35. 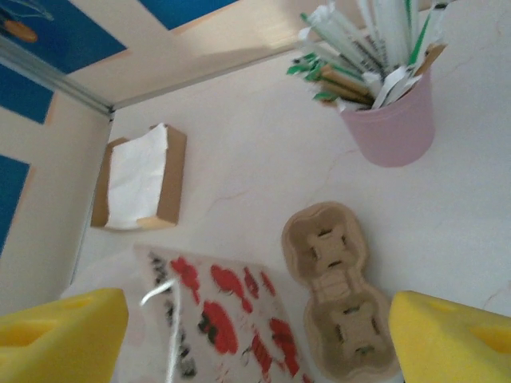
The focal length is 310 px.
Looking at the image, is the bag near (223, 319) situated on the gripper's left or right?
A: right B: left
B
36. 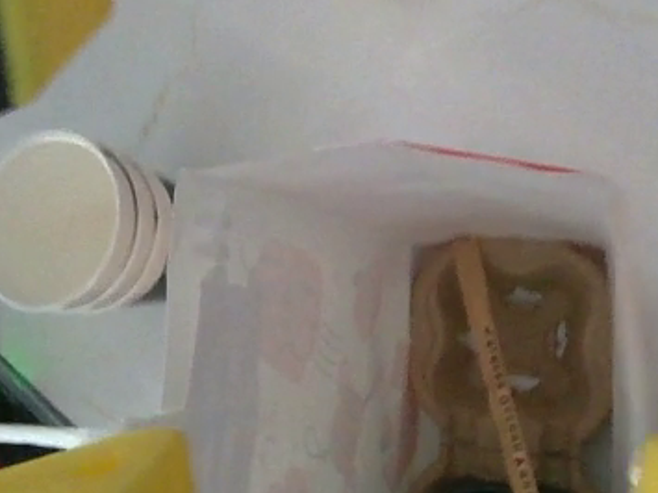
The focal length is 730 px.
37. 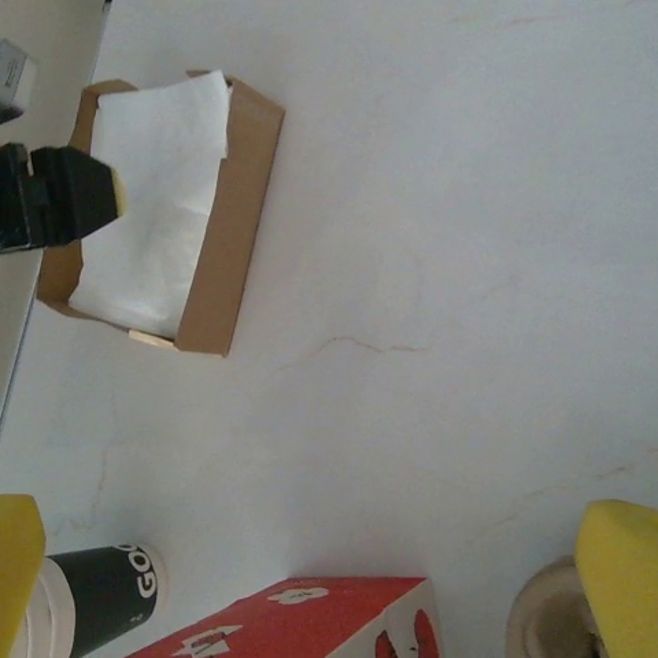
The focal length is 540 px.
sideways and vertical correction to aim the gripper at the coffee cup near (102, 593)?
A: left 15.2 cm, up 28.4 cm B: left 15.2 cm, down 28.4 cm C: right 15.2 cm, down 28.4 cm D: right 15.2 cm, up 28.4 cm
B
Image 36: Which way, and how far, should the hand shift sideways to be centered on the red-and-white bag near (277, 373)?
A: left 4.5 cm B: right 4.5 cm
A
